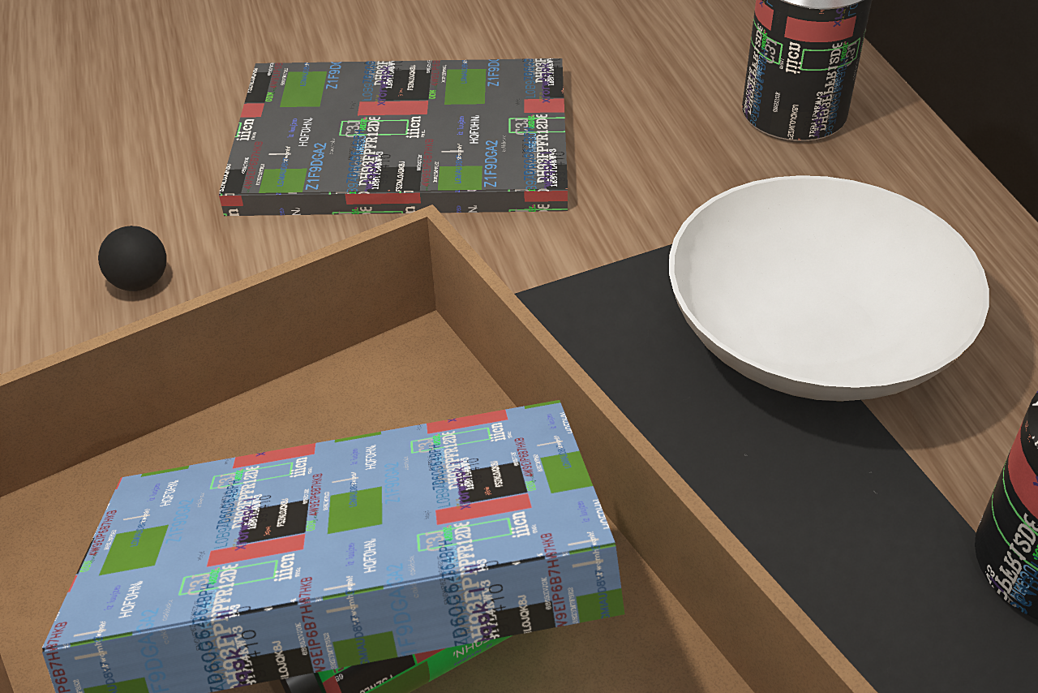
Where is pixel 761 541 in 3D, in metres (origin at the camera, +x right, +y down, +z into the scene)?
(0.121, 0.098, 0.605)

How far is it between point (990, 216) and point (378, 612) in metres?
0.531

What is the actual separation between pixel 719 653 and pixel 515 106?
0.432 metres

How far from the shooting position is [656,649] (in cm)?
56.0

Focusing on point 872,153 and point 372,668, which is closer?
point 372,668

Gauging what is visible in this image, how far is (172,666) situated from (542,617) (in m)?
0.132

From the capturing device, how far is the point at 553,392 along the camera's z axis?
0.611 m

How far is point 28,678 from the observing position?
55.6cm

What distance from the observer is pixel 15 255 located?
77.1 cm

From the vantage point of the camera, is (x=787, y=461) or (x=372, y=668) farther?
(x=787, y=461)

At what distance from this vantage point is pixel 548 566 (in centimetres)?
42.8

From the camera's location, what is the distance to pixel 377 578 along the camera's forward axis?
0.428m

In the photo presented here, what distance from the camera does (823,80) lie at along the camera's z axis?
799 mm

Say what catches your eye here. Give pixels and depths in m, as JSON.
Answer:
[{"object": "book", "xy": [337, 557], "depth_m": 0.448}, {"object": "ball", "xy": [132, 258], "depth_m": 0.717}]

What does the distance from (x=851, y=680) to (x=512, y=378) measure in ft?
0.838

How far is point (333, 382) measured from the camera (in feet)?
2.240

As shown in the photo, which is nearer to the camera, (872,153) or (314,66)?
(872,153)

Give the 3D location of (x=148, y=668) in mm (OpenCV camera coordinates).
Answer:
(-130, 113, 423)
